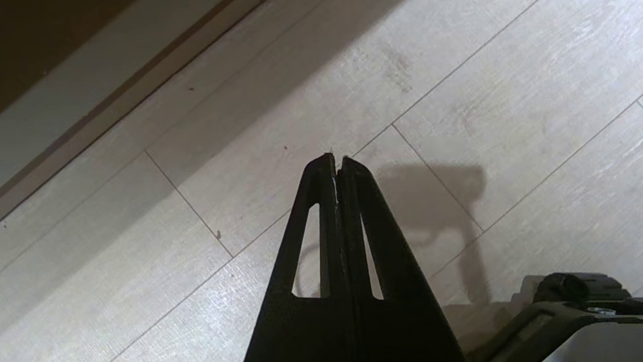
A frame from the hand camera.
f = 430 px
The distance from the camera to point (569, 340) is 0.346 metres.
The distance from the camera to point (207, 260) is 0.581 metres.
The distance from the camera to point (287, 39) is 0.602 metres.
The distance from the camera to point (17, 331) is 0.563 metres.
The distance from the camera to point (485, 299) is 0.593 metres.
